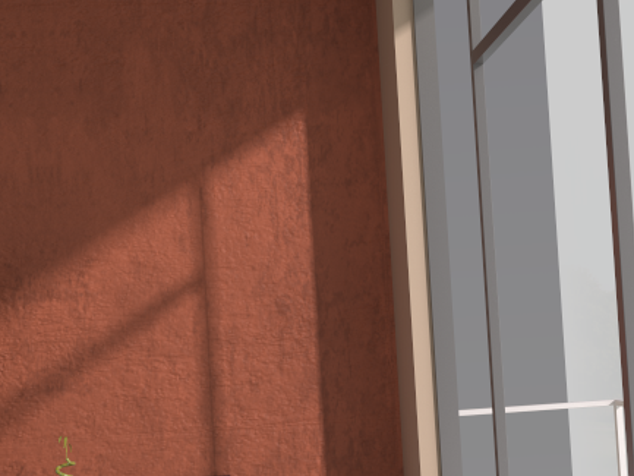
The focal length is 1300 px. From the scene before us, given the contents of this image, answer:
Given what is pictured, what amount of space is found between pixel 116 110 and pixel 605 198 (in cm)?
1798

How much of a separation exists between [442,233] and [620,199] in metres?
2.69

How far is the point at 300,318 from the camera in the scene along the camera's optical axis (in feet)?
19.9

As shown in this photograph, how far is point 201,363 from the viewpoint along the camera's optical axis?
603cm

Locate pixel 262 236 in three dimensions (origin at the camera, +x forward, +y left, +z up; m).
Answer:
(6.09, 0.25, 0.01)

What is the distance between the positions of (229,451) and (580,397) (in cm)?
1805

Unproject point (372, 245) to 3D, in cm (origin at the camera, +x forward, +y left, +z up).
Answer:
(612, -26, -4)

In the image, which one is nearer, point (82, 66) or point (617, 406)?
point (617, 406)

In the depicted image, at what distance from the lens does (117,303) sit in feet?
19.8

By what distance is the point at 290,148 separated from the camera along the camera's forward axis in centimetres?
613

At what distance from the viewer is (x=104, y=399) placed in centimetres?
599

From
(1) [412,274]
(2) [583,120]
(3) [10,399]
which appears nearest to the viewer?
(1) [412,274]

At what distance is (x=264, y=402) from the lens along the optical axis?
6.04 m

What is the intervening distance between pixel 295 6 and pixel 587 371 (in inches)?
709

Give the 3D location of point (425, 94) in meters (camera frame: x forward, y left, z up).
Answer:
(5.57, -0.47, 0.62)

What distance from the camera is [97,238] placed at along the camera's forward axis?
6042 millimetres

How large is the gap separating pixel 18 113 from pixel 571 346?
18447 millimetres

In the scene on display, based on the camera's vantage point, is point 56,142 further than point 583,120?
No

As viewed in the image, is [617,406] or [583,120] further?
[583,120]

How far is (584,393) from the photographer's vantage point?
2315cm

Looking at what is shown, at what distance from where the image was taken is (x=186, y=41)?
6133mm

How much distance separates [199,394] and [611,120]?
11.5 feet

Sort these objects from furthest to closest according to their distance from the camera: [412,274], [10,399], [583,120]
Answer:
[583,120]
[10,399]
[412,274]
